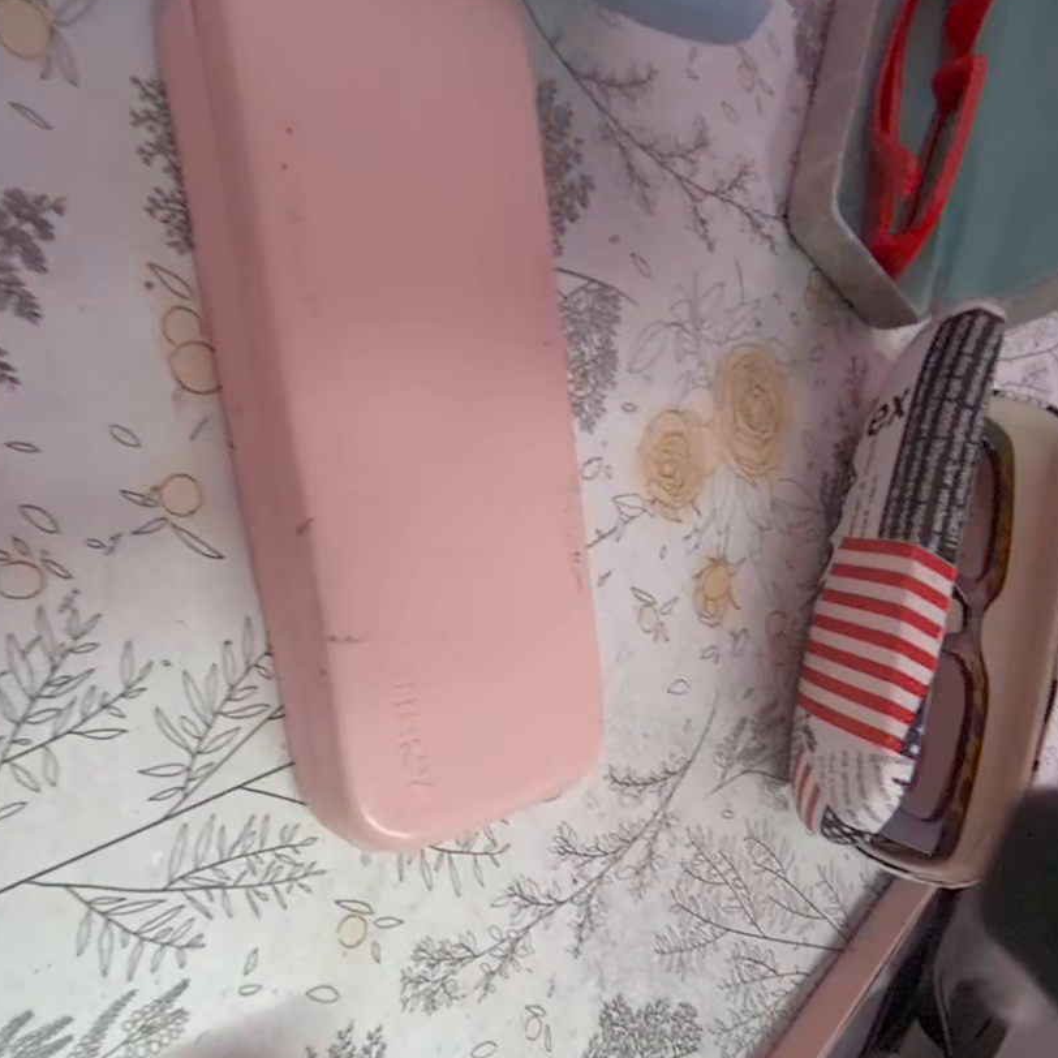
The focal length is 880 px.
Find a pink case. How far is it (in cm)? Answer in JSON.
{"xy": [345, 63], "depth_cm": 15.7}
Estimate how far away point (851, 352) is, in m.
0.30
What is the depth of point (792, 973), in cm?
29.6
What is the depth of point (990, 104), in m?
0.30
